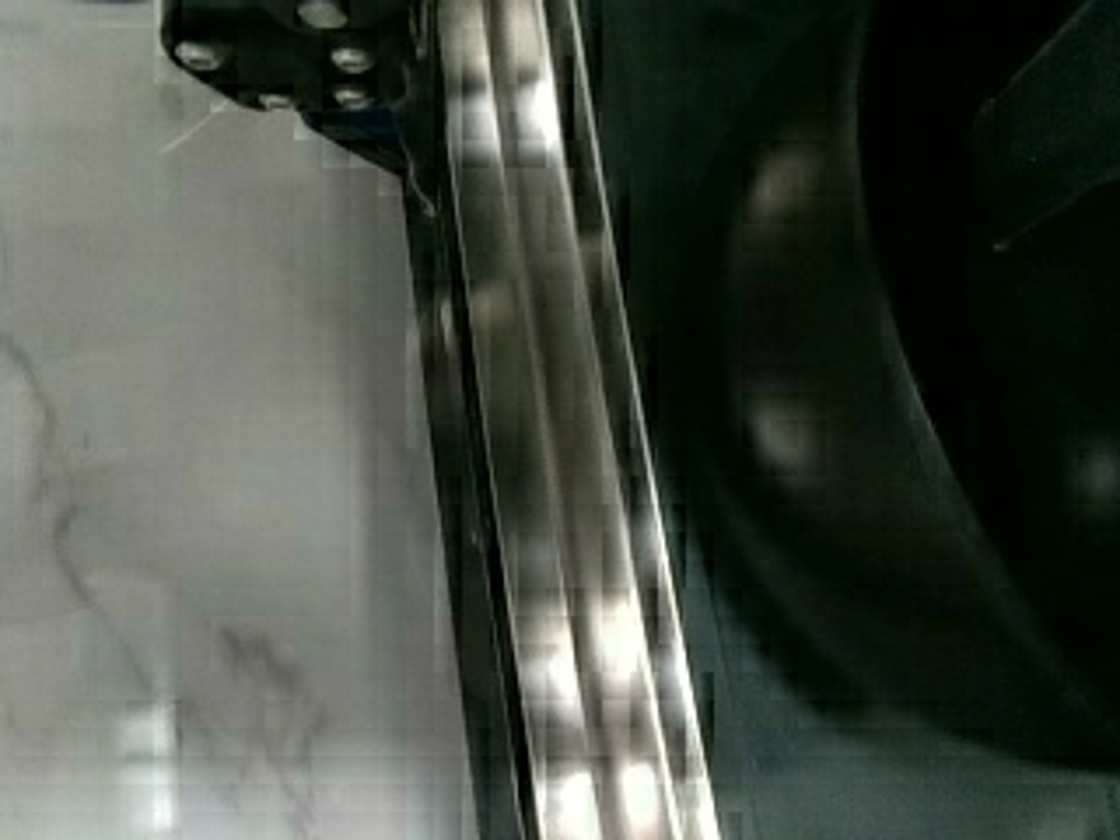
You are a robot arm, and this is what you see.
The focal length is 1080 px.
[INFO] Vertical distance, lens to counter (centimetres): 18.5
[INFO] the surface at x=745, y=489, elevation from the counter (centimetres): 4.5
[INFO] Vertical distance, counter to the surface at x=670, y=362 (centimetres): 3.4
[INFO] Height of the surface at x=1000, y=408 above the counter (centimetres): 4.3
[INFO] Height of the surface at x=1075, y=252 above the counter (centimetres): 6.5
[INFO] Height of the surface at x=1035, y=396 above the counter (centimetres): 4.9
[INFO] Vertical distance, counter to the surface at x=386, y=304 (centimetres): 0.0
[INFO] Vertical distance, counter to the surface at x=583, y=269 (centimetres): 4.2
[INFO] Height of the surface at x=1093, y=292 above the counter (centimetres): 6.5
